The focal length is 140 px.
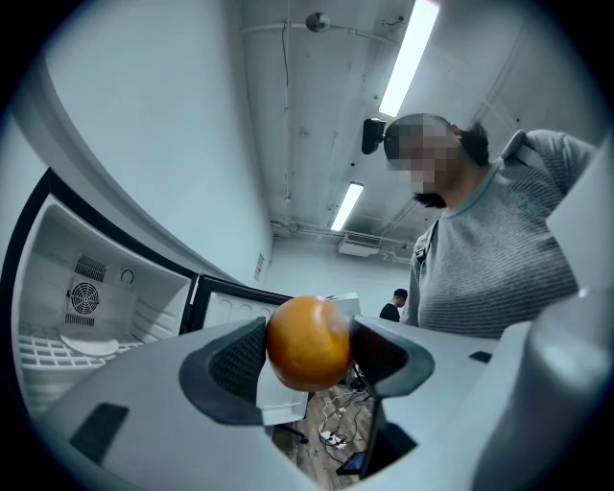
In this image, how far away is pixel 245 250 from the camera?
84.16 inches

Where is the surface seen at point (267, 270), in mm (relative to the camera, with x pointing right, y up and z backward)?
(-1027, -614, -3604)

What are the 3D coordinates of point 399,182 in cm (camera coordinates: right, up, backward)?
(167.0, 116.9, -224.1)

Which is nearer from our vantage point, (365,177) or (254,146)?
(254,146)

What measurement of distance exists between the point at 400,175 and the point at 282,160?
1988mm

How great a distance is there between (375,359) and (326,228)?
3363 mm

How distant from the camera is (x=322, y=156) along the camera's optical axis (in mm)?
2019

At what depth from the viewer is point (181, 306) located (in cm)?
30.6

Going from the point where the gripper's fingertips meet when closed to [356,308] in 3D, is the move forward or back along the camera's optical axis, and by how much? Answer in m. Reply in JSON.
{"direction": "forward", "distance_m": 0.116}

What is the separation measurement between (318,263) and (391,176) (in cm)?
264.1

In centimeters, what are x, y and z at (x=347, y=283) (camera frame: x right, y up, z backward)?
(107.6, -97.1, -371.5)

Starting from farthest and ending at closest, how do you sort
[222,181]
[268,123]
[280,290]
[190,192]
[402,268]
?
[402,268] → [280,290] → [268,123] → [222,181] → [190,192]

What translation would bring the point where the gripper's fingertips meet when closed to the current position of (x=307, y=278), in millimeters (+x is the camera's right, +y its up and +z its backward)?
(-4, -755, -3531)

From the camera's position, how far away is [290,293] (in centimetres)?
343.5

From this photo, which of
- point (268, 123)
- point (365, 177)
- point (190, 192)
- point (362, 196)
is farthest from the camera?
point (362, 196)

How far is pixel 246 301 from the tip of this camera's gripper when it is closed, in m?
0.356

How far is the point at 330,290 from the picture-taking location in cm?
358.7

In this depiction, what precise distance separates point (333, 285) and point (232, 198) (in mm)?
3056

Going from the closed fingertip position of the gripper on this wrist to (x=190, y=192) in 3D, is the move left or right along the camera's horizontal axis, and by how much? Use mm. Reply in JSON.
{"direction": "left", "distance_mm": 876}

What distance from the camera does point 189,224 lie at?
929 millimetres

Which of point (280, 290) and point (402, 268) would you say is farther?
point (402, 268)

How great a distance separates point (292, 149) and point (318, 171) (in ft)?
1.883

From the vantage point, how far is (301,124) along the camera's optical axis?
1586mm

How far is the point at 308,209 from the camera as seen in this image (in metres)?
3.172

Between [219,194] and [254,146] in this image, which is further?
[254,146]

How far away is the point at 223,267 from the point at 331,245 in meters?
3.071

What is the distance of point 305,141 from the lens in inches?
71.35
